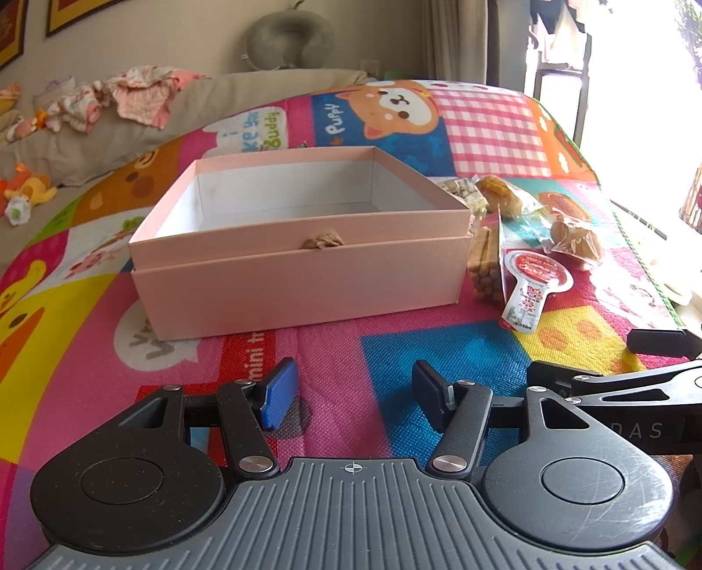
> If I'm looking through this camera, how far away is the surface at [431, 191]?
Approx. 22.8 cm
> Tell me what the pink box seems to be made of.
Cardboard
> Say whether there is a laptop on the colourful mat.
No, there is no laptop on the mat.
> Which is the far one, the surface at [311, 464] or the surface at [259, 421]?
The surface at [259, 421]
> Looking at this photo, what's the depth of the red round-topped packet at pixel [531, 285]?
Approx. 21.6 cm
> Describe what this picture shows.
A black gripper faces an open pink box and some packaged snacks on a colourful patterned mat, with a beige sofa behind them.
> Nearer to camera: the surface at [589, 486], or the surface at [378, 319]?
The surface at [589, 486]
